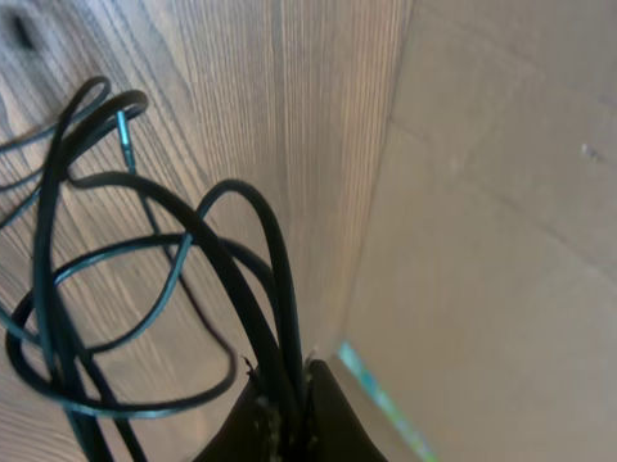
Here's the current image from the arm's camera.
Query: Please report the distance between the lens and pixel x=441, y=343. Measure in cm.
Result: 69.8 centimeters.
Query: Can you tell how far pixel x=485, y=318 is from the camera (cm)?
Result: 57.9 centimeters.
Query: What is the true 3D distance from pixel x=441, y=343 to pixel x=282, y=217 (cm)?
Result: 36.1 centimeters.
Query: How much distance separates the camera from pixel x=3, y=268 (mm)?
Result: 345 millimeters.
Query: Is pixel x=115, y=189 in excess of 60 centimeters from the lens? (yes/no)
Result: No.
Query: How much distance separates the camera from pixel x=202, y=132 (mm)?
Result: 380 millimeters.
